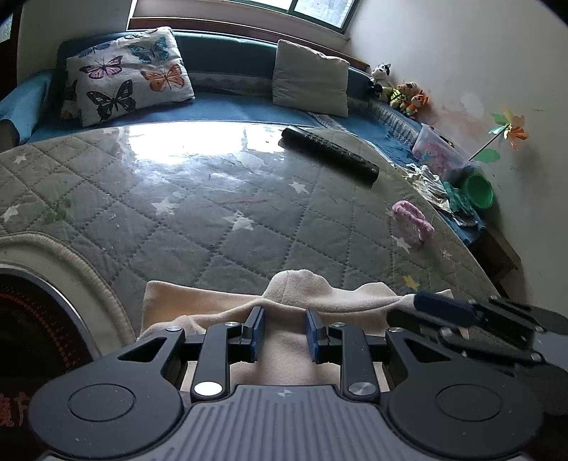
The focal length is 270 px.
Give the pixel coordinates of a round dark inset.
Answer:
(32, 318)

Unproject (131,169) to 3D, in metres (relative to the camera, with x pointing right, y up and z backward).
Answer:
(-0.170, 0.087, -0.245)

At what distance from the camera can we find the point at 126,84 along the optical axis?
863 mm

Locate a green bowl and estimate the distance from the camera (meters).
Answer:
(479, 191), 1.356 meters

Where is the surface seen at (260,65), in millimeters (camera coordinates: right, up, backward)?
(-170, 1183, -1406)

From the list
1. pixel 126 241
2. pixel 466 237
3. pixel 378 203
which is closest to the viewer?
pixel 126 241

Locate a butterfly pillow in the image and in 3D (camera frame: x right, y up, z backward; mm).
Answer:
(124, 74), at (-743, 805, -847)

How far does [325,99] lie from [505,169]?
1325mm

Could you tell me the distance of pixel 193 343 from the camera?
3.63 inches

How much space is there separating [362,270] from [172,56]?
1.408m

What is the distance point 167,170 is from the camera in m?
0.262

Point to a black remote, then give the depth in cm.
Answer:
(330, 154), 38.8 cm

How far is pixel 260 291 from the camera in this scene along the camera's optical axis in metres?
0.203

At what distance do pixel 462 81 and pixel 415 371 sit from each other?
2.152 meters

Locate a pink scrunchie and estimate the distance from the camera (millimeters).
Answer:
(413, 220), 320 millimeters

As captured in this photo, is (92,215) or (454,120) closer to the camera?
(92,215)

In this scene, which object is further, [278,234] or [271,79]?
[271,79]

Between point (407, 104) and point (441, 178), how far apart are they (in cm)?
75.7

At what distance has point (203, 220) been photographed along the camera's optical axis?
0.761ft

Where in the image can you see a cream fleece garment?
[220,301]

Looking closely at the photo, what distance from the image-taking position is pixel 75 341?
0.127 metres

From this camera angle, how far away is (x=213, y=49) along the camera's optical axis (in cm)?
120.2

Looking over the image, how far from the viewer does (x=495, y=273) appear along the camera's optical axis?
1319 millimetres
